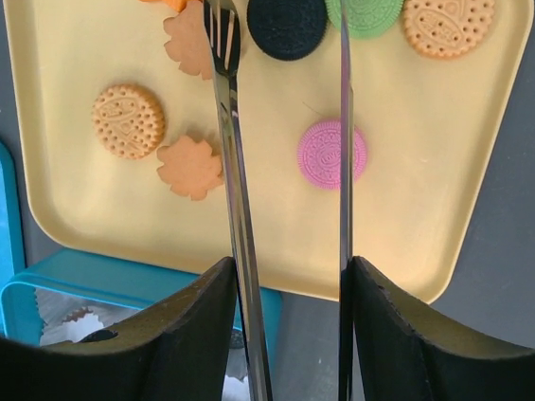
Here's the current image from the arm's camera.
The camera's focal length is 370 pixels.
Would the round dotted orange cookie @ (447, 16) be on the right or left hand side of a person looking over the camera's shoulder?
right
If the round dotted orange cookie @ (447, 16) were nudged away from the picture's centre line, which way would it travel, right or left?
right
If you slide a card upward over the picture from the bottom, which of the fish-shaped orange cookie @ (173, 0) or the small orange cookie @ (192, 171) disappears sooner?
the small orange cookie
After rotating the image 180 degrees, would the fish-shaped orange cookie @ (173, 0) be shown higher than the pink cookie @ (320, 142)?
no
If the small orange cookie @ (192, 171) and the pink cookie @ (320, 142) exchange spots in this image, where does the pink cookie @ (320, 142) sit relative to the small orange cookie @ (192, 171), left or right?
left
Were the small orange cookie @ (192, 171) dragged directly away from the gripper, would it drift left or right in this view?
left
